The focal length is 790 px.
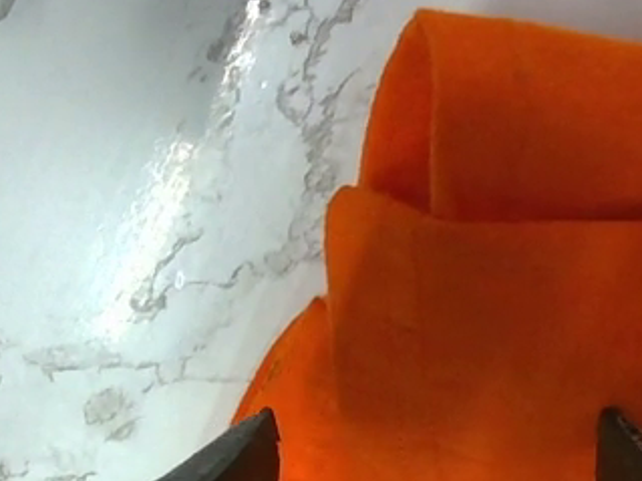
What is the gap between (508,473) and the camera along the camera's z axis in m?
0.148

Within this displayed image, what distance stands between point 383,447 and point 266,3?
3.61 inches

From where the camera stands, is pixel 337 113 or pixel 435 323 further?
pixel 337 113

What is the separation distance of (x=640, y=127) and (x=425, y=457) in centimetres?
7.5

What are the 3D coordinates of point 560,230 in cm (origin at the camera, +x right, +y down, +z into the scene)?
(4.0, -0.2, 12.9)

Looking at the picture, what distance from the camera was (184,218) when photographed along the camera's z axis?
0.178 m

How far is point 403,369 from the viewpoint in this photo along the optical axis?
14.4cm

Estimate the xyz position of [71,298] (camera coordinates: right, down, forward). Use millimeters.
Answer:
(-55, 14, 186)

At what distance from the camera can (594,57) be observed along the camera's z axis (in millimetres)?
124

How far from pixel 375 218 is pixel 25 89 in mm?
85

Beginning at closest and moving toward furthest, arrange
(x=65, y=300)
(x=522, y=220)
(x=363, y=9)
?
(x=522, y=220)
(x=363, y=9)
(x=65, y=300)

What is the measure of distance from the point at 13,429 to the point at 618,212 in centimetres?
14.9

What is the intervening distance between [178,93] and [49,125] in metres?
0.029

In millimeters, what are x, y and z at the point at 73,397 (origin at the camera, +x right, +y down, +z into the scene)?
(-57, 37, 191)

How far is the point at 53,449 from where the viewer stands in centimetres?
19.5

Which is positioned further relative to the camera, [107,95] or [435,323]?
[107,95]

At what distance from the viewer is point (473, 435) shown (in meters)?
0.145

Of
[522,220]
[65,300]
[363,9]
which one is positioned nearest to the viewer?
[522,220]

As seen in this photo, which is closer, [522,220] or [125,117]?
[522,220]

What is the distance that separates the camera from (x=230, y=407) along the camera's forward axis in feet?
0.607

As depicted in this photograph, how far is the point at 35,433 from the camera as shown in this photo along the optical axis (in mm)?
195

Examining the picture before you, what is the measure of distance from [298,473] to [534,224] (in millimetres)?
82

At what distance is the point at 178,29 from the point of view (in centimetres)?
17.0
